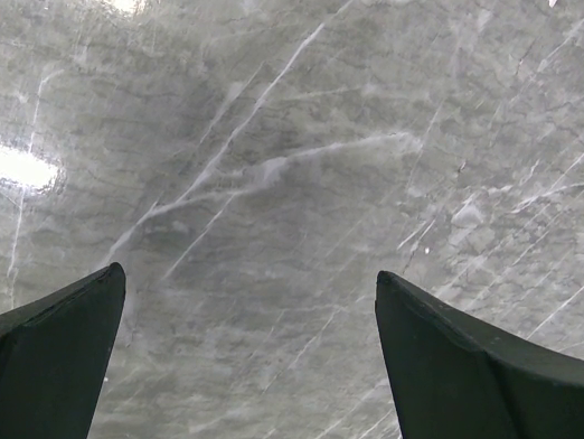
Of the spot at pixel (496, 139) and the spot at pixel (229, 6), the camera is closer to the spot at pixel (229, 6).
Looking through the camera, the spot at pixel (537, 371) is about 6.9cm away.
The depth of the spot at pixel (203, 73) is 20.2cm.
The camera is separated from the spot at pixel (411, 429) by 11.3cm.
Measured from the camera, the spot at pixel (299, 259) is 25.4cm away.
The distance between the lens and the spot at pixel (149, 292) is 22.9cm.
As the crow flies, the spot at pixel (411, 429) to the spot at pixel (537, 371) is 5.4cm.
